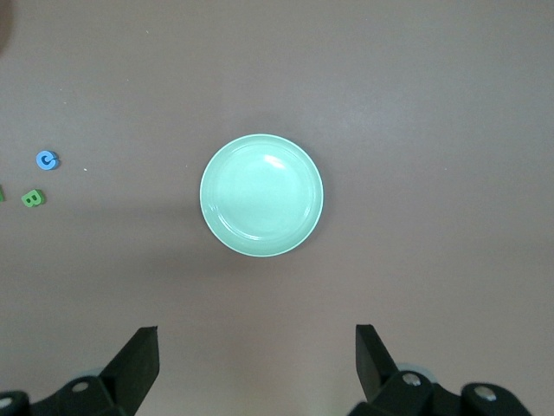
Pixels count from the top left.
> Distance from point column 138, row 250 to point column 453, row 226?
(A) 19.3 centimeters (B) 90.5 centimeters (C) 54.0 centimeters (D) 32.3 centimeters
(C) 54.0 centimeters
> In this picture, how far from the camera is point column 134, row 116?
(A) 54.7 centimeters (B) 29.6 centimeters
(A) 54.7 centimeters
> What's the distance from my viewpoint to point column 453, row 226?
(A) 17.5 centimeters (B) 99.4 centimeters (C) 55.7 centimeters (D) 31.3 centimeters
(C) 55.7 centimeters
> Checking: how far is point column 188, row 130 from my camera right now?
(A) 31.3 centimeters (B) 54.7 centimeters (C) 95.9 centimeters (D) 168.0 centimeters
(B) 54.7 centimeters
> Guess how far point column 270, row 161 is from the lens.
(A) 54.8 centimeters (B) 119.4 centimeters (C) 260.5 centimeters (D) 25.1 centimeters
(A) 54.8 centimeters
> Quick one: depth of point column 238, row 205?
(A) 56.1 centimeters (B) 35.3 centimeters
(A) 56.1 centimeters
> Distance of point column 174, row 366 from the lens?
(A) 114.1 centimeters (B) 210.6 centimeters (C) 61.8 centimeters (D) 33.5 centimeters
(C) 61.8 centimeters
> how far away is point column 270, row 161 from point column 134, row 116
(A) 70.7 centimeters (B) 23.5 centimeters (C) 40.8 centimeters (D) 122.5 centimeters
(B) 23.5 centimeters
